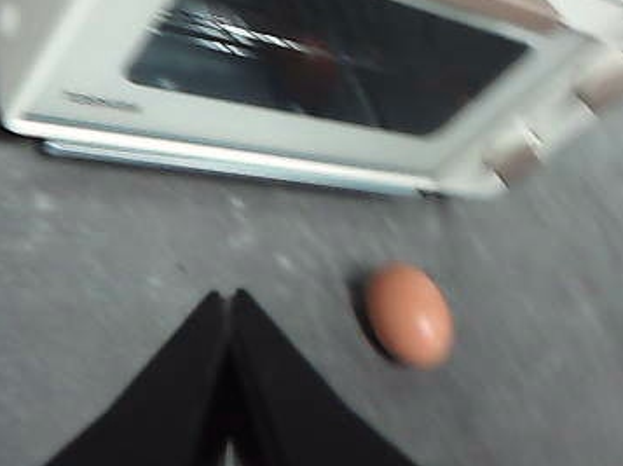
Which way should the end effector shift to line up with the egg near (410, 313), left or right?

Right.

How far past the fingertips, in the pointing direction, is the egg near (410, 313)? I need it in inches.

10.8 inches.

